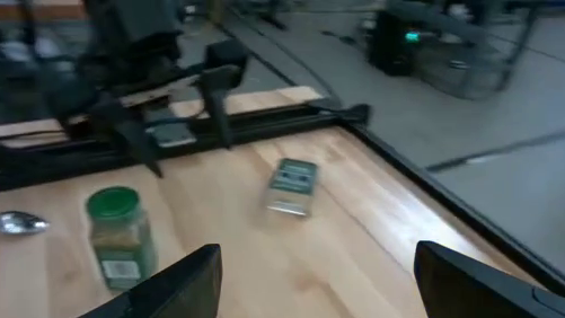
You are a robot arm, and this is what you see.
The camera sees the plain steel spoon located at (x=17, y=223) at a depth of 41.4 centimeters.
The TCP must translate sideways to align with the plain steel spoon located at (x=17, y=223), by 32.4 centimeters to the left.
